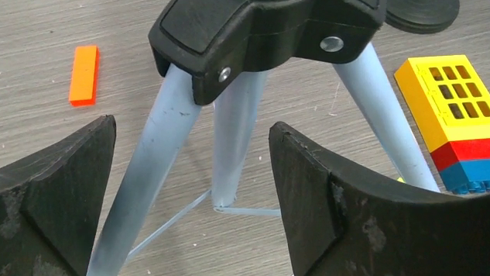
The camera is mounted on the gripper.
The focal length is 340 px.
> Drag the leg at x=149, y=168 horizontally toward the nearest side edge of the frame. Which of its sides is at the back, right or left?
right
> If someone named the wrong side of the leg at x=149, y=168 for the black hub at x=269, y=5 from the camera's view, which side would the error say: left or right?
left
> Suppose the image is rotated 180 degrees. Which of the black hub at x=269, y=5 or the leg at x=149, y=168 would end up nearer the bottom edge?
the black hub
